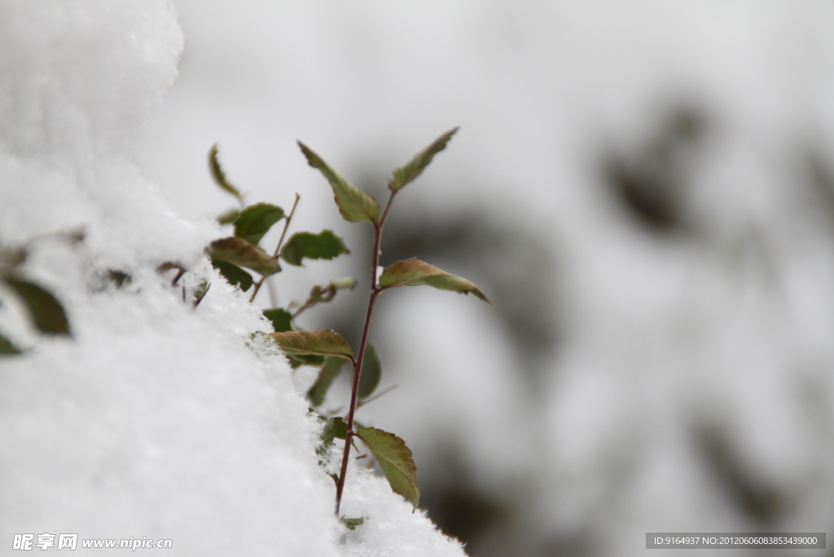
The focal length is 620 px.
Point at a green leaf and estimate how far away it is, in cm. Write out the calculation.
Position in the image: (426, 277)
Opposite edges: (384, 271), (491, 301)
Apparent size = √((491 − 384)² + (301 − 271)²) = 111 px
True size ≈ 2.9 cm
Depth = focal length × true size ÷ apparent size = 620 × 2.9 ÷ 111 = 16.2 cm
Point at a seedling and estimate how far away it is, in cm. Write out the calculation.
Position in the image: (326, 338)
Opposite edges: (300, 141), (359, 522)
Apparent size = √((359 − 300)² + (522 − 141)²) = 386 px
True size ≈ 10.3 cm
Depth = focal length × true size ÷ apparent size = 620 × 10.3 ÷ 386 = 16.5 cm
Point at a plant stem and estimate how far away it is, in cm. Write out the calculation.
Position in the image: (361, 349)
Opposite edges: (336, 515), (393, 192)
Apparent size = √((393 − 336)² + (515 − 192)²) = 328 px
True size ≈ 8.8 cm
Depth = focal length × true size ÷ apparent size = 620 × 8.8 ÷ 328 = 16.6 cm
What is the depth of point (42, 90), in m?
0.139
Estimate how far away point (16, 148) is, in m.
0.134
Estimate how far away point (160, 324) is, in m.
0.140
